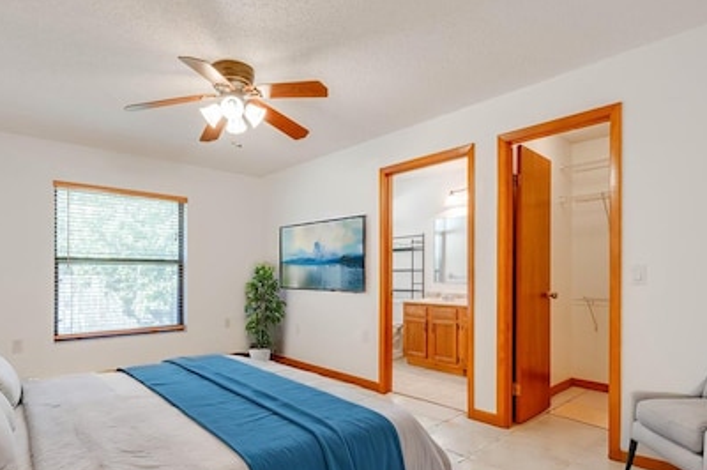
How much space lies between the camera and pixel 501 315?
143 inches

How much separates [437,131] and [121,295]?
3.67m

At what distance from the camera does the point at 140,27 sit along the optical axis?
7.53ft

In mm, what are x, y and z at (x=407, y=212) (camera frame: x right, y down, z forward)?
(680, -277, 6562)

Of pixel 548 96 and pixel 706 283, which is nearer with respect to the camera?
pixel 706 283

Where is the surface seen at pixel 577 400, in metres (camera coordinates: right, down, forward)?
(2.06, 1.62, 4.49)

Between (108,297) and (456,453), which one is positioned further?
(108,297)

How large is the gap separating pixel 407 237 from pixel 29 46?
16.7 feet

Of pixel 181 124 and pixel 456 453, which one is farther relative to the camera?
pixel 181 124

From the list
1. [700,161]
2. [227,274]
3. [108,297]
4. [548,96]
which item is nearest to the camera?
[700,161]

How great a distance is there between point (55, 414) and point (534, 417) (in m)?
3.65

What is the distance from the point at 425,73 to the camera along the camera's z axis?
3217 millimetres

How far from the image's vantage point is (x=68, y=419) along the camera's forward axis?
1.75m

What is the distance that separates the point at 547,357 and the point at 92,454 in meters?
3.83

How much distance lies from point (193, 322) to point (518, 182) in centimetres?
371

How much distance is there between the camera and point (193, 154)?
468cm

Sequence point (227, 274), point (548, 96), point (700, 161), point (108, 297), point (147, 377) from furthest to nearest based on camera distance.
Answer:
point (227, 274), point (108, 297), point (548, 96), point (700, 161), point (147, 377)

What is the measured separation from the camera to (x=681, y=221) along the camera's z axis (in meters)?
3.00

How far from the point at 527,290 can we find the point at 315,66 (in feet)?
8.11

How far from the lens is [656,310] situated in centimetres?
303

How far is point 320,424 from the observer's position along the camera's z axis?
182 centimetres

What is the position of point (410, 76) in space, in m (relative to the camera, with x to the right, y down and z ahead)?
(0.34, -1.07, 3.25)

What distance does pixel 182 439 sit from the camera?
163 cm
